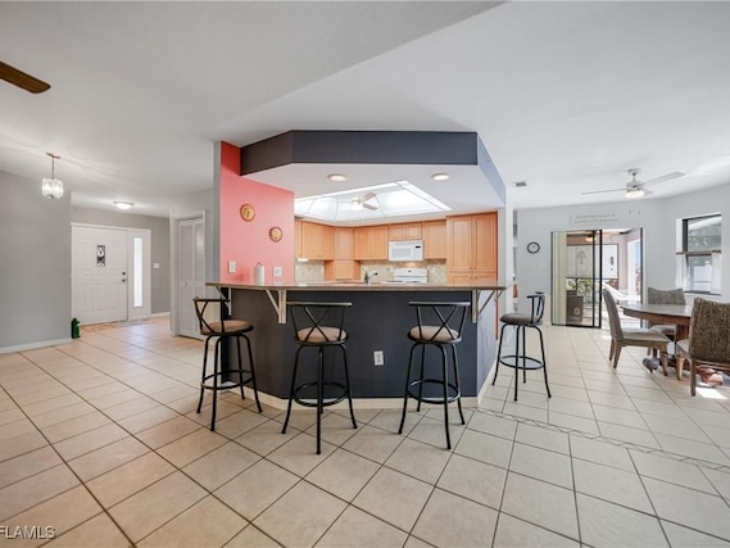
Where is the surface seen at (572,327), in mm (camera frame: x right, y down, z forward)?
(4056, 1046, 5975)

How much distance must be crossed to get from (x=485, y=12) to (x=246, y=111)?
1820 millimetres

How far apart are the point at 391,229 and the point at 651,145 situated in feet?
13.6

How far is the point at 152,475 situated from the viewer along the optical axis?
6.08 ft

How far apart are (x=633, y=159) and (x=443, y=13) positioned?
11.1 feet

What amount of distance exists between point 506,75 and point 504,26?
0.45 m

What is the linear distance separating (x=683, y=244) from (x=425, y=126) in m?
5.73

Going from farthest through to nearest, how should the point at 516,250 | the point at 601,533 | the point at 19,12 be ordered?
the point at 516,250 > the point at 19,12 > the point at 601,533

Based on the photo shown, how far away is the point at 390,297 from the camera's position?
2.61 meters

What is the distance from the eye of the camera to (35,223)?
475cm

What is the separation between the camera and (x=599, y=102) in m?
2.26

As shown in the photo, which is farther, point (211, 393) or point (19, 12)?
point (211, 393)

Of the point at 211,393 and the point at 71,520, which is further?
the point at 211,393

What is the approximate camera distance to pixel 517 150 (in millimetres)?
3270

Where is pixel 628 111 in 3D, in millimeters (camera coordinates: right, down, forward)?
(2077, -1283, 2403)

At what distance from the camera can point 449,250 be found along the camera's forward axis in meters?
5.66

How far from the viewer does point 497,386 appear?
3.10 meters

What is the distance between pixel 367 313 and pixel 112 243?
688 centimetres

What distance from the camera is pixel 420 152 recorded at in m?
2.86

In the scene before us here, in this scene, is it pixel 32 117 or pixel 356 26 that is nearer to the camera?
pixel 356 26

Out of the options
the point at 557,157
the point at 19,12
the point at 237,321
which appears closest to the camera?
the point at 19,12

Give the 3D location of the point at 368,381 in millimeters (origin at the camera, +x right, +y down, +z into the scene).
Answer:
(42, 903, 2649)

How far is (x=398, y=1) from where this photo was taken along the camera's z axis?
1.46m
